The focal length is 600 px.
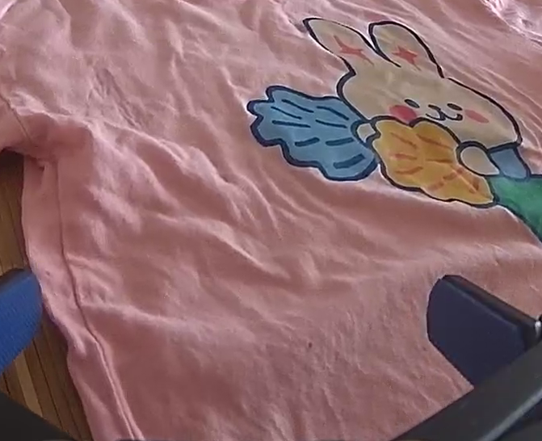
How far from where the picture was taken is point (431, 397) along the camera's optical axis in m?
0.153

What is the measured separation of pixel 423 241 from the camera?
19.6cm

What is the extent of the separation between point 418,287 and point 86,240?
99mm

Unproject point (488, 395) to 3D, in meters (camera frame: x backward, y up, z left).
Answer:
(-0.073, -0.023, -0.028)

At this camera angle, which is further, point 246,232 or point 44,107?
point 44,107

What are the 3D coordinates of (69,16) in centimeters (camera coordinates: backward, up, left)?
(-27.2, 9.8, 9.9)

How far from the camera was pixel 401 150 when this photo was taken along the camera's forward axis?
24.0 cm

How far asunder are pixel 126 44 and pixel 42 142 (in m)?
0.090

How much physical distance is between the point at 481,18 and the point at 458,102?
0.114m

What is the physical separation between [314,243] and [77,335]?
7.7 cm

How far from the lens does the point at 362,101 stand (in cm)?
26.7

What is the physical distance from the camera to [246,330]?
156mm

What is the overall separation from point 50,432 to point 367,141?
19.5 cm

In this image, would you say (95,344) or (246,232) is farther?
(246,232)

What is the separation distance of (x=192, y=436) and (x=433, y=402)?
64mm

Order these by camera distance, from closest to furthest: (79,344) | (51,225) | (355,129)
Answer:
1. (79,344)
2. (51,225)
3. (355,129)

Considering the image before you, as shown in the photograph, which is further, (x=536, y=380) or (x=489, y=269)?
(x=489, y=269)

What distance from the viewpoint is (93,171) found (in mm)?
182

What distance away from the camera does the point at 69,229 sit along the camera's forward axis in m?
0.167

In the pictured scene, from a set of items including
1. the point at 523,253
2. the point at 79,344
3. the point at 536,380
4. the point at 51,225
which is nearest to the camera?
the point at 536,380

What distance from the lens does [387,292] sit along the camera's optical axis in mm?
177

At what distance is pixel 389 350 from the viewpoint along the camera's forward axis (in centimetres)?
16.2

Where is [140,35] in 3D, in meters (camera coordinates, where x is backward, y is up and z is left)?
(-0.273, 0.088, 0.062)
